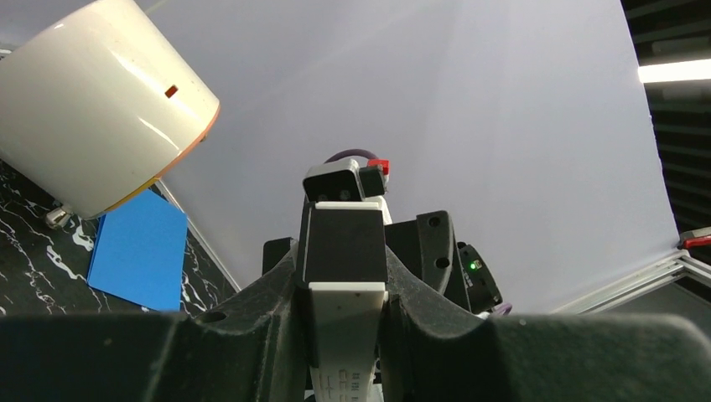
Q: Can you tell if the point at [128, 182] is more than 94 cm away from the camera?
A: no
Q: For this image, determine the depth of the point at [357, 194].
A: 26.6 cm
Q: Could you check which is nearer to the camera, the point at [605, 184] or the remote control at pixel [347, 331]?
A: the remote control at pixel [347, 331]
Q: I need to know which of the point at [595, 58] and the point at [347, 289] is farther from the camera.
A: the point at [595, 58]
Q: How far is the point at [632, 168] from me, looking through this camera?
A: 76.2 cm
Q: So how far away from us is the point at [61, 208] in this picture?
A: 46.0 cm
